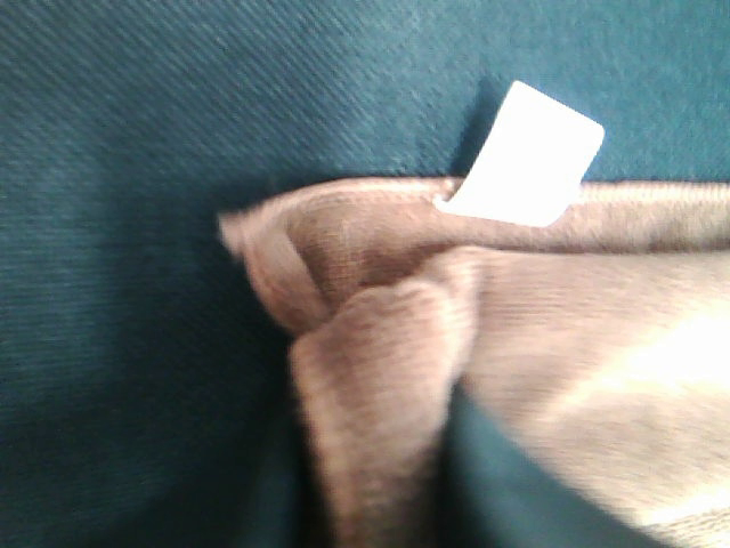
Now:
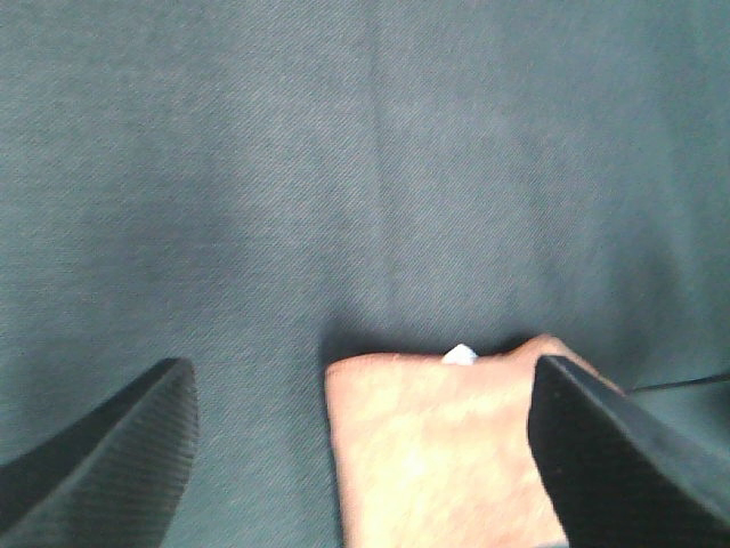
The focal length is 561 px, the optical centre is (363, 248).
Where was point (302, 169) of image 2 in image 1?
out of view
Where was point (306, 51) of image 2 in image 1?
out of view
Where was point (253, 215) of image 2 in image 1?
out of view
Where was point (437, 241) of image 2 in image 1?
out of view
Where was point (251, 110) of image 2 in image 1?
out of view
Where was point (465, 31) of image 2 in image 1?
out of view
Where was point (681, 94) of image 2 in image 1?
out of view
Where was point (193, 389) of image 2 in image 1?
on the gripper
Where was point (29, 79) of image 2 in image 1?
out of view
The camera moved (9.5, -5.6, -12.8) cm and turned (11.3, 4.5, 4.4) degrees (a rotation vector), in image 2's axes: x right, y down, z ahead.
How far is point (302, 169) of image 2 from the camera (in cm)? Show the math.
Match in image 1: out of view, so can't triangulate
Depth by eye ≈ 30.3 cm
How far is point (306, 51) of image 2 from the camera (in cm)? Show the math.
Match in image 1: out of view, so can't triangulate
Depth by eye ≈ 31.3 cm
